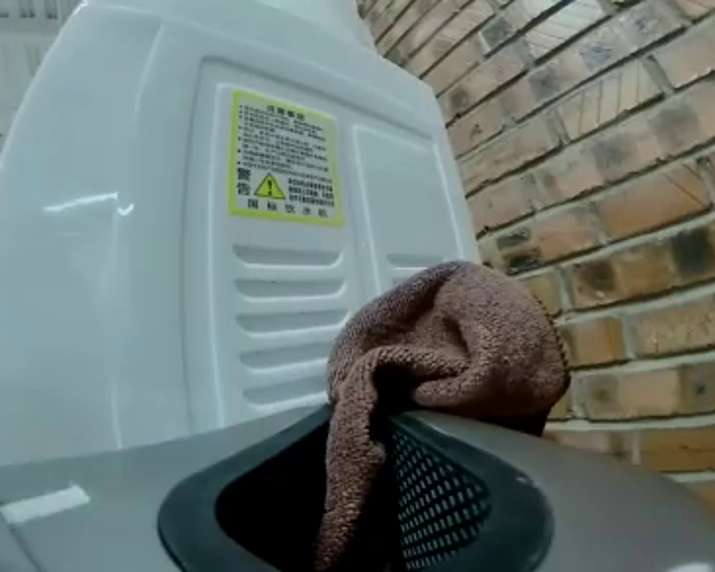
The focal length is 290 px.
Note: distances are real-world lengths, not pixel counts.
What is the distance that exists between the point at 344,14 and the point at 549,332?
13.61 inches

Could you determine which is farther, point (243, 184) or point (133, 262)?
point (243, 184)

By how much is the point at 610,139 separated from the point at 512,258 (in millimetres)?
174

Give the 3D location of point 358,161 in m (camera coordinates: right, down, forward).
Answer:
(0.001, -0.072, 0.161)

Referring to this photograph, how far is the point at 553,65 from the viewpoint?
10.14 inches

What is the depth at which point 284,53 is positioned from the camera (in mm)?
142

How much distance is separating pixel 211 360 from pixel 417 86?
0.847ft

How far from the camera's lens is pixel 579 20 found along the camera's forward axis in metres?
0.216

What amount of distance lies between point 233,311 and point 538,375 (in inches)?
4.74

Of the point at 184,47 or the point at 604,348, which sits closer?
the point at 184,47

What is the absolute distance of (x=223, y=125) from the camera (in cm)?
11.5

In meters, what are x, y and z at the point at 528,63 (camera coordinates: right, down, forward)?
(0.219, -0.278, 0.282)

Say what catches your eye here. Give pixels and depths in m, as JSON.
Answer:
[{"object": "brown cloth", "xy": [442, 338], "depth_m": 0.110}]

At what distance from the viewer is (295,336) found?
0.392 ft

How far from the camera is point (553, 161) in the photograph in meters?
0.281

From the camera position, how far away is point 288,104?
0.138 meters

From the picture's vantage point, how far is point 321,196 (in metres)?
0.141

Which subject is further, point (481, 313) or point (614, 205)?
point (614, 205)
